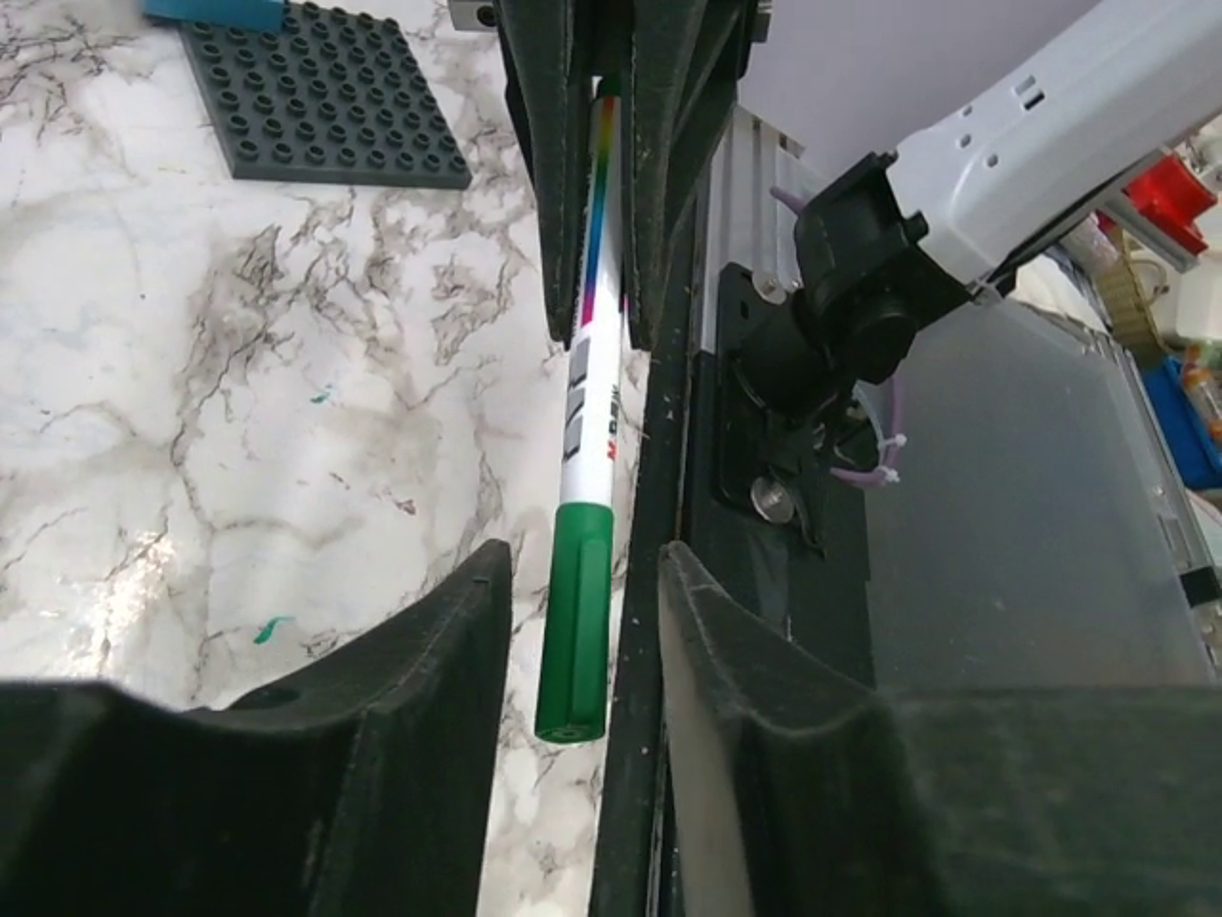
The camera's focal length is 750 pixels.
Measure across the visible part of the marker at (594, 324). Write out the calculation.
Real size ≈ 13.1 cm
Edges: (568, 741), (610, 81)
Apparent size = √((610 - 568)² + (741 - 81)²) = 661 px
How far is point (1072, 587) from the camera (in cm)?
55.7
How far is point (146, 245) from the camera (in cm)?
31.6
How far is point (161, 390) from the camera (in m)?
0.290
